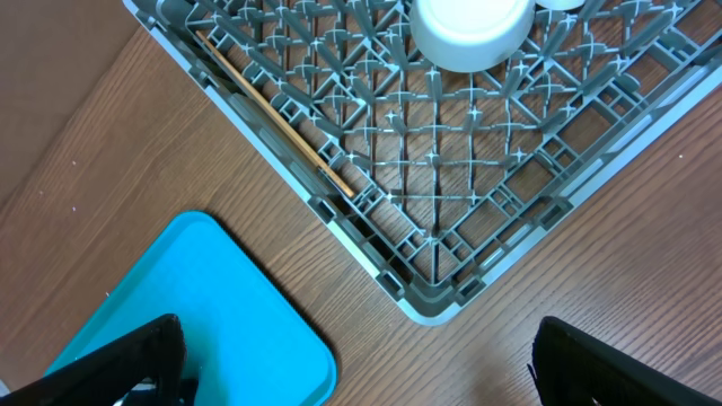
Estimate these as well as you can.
The large grey plastic dish rack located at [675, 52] appears at a camera distance of 0.343 m.
Straight-line range from the fingertips to the small white cup located at [469, 33]: 0.301 m.
The TCP, moving up or down in the tool frame to center on the large grey plastic dish rack, needs to go 0.057 m up.
To reach the large grey plastic dish rack, the hand has to go right.
